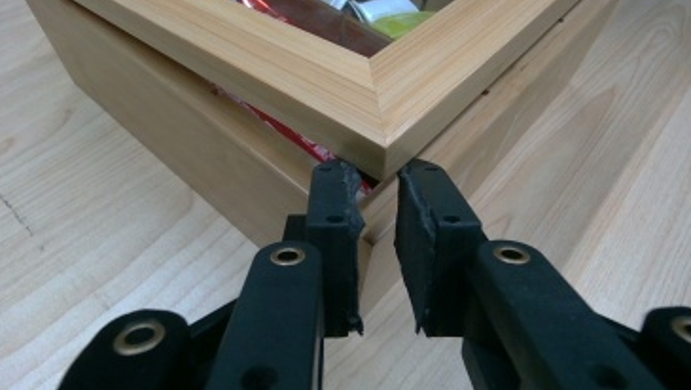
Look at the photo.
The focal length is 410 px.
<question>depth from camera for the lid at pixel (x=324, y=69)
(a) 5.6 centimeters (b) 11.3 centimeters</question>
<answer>(b)</answer>
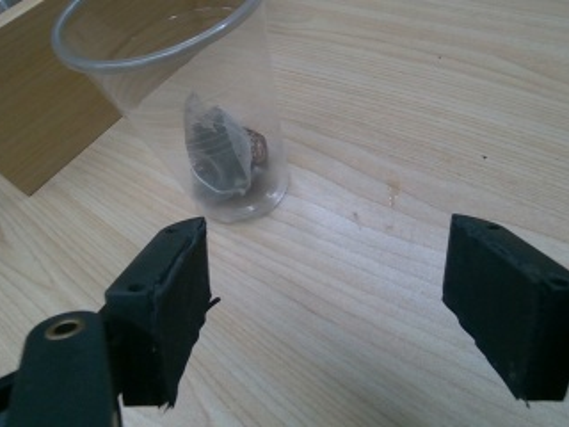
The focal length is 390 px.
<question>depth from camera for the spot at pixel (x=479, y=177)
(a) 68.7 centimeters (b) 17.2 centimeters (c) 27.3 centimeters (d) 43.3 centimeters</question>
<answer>(b)</answer>
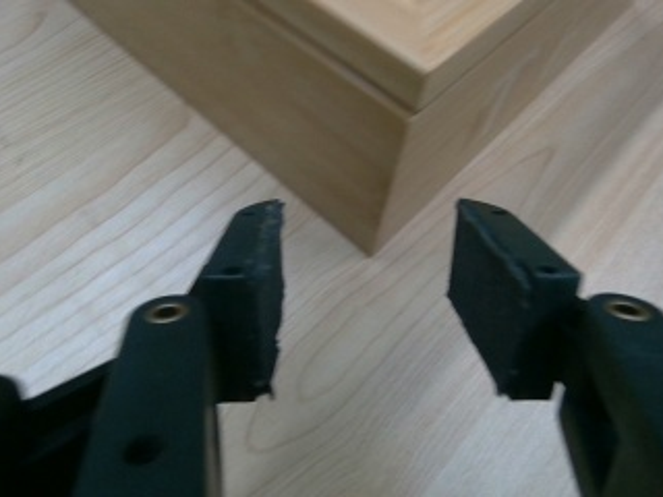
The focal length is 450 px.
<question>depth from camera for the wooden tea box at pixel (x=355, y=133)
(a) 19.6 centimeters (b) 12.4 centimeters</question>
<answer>(b)</answer>
